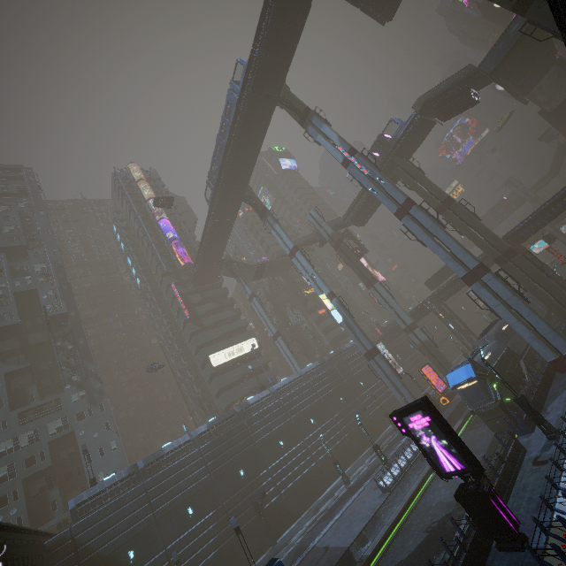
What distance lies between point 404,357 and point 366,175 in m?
38.7

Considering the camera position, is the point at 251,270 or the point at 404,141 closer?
the point at 404,141

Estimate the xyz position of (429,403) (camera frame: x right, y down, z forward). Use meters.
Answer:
(6.65, 5.49, 12.87)

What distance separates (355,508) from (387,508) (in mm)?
3664

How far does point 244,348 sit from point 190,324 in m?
11.5

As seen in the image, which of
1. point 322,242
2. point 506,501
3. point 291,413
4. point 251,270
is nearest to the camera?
point 506,501

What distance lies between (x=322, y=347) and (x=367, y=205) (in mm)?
32305

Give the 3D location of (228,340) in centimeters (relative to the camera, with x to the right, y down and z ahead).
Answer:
(-1071, 1123, 5572)

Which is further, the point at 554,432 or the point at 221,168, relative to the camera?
the point at 221,168

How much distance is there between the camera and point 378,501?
2262 cm

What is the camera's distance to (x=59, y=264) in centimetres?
5475

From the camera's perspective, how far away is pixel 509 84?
3709 centimetres

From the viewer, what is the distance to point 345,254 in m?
48.6

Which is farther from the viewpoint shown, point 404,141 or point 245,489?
point 404,141

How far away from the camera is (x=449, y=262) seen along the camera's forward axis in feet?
87.1

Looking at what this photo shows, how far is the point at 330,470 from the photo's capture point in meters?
36.5

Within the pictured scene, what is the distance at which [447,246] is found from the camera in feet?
86.7

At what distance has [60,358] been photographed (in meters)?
44.8

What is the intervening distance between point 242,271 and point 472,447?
48.9m

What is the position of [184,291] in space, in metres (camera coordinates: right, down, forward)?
(-20.51, 1.75, 58.88)

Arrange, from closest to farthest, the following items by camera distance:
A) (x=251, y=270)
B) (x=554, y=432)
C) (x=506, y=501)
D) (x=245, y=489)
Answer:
(x=506, y=501), (x=554, y=432), (x=245, y=489), (x=251, y=270)

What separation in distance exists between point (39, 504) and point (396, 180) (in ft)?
214

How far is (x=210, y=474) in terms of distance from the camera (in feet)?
103
